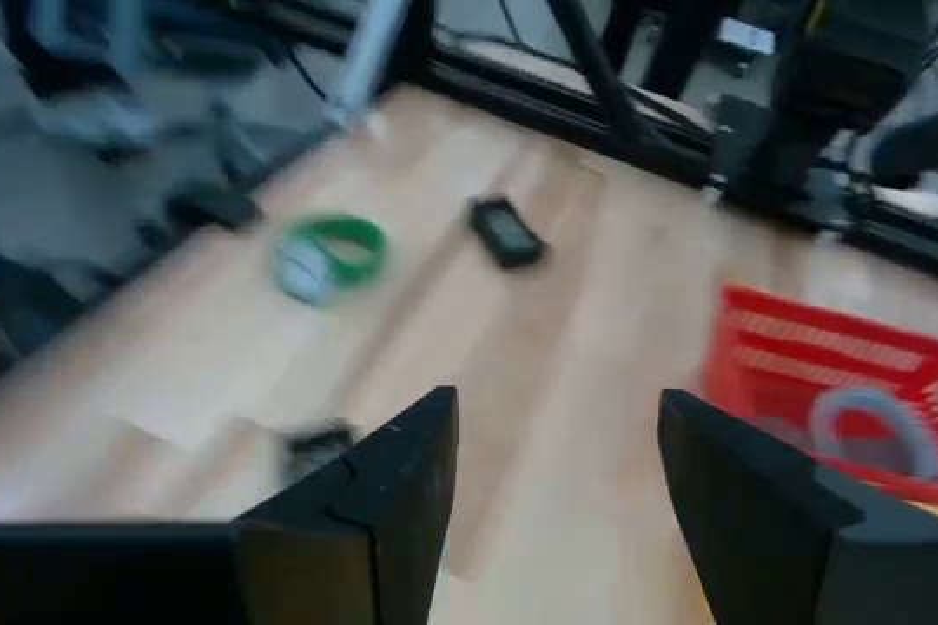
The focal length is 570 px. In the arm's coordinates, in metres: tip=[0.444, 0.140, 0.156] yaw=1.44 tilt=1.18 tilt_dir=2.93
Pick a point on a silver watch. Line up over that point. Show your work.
Silver watch: pixel (855, 426)
Going straight down, the gripper lands: below the image
Offset right in the image: about 0.220 m
Offset up in the image: about 0.122 m
Image right, in the arm's axes = (cos(yaw), sin(yaw)) = (cos(1.44), sin(1.44)) = (0.130, 0.991)
Image up, in the arm's axes = (-sin(yaw), cos(yaw)) = (-0.991, 0.130)
Move = offset right * image right + offset up * image up = 0.220 * (0.130, 0.991) + 0.122 * (-0.991, 0.130) = (-0.092, 0.234) m
Target = tip + move = (0.444, 0.140) + (-0.092, 0.234) = (0.352, 0.374) m
Length of the move = sqrt((-0.092)^2 + 0.234^2) = 0.251 m
Lined up already (within 0.02 m)? 0.251 >= 0.02, so no
